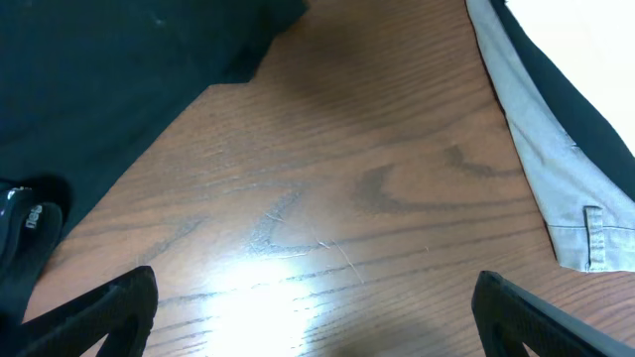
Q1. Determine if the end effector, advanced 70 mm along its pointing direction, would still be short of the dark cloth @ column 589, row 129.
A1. Yes.

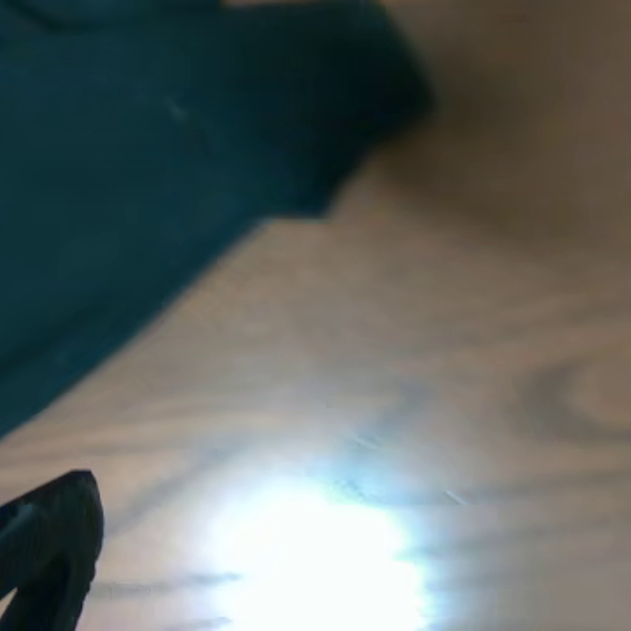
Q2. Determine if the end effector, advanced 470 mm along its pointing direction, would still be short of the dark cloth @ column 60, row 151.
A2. No.

